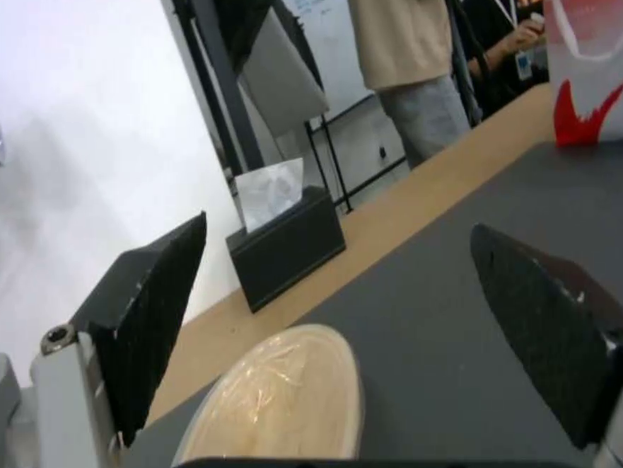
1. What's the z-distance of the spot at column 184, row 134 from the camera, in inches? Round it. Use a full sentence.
Looking through the camera, the spot at column 184, row 134 is about 28 in away.
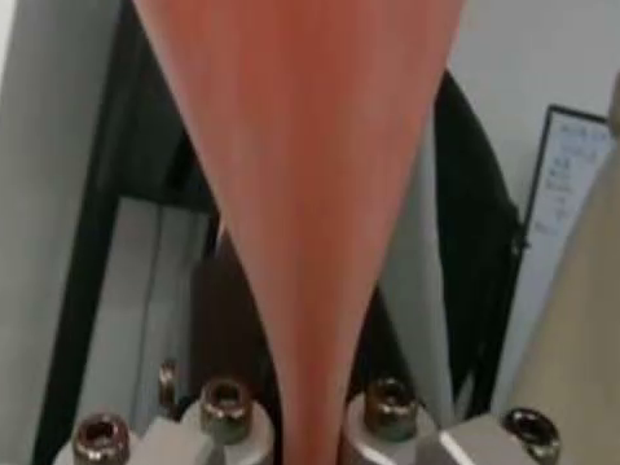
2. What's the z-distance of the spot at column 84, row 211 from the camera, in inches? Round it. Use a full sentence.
Looking through the camera, the spot at column 84, row 211 is about 33 in away.
